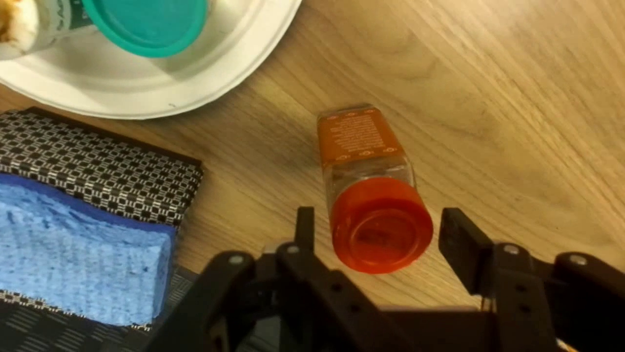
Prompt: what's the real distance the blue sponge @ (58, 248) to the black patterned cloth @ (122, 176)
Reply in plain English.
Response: Best guess: 1.8 inches.

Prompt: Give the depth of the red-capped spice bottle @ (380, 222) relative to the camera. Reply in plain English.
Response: Maybe 5.8 inches.

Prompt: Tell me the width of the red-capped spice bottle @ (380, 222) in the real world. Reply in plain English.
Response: About 1.6 inches, judging by the image.

